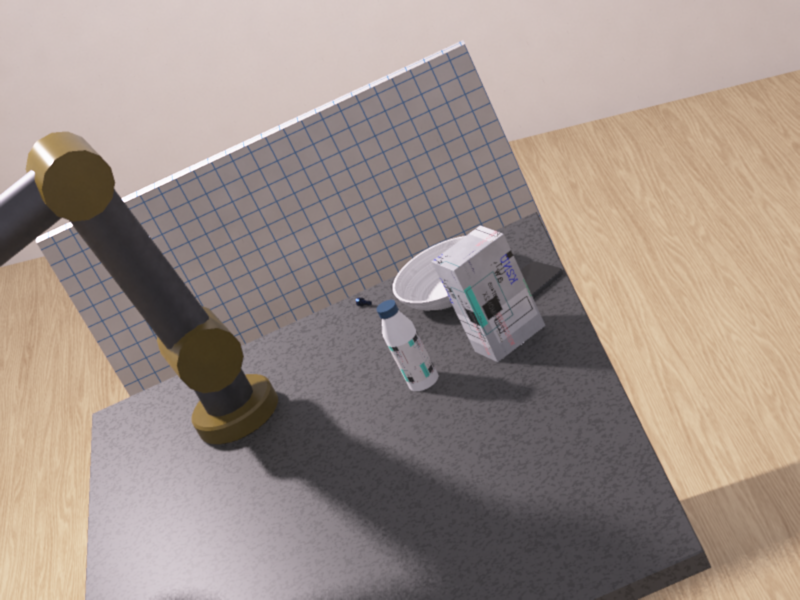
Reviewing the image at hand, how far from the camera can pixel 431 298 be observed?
283.6 centimetres

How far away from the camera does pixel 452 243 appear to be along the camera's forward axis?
9.461ft

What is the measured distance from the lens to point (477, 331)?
2596 mm

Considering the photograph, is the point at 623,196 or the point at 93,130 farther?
the point at 93,130

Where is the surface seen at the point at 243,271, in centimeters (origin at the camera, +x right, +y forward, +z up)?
(-28.6, 326.1, 5.2)

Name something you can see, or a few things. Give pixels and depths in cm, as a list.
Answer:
- bottle (406,347): 259.1 cm

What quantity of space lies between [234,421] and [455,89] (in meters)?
0.794

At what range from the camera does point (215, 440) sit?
2733mm

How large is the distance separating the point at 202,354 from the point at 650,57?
273.1cm

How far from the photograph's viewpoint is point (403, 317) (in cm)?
258.8

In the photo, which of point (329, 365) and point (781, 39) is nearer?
point (329, 365)

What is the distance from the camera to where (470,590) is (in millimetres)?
2197

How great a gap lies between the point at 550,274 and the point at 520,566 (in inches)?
25.93

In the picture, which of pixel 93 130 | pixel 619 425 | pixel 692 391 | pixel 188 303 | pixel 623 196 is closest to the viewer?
pixel 619 425

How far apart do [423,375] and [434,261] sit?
0.566 ft

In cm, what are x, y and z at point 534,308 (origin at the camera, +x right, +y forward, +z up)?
(19.7, 261.6, -1.2)

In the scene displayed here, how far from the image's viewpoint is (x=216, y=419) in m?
2.736

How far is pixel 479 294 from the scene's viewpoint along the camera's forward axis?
2559 millimetres
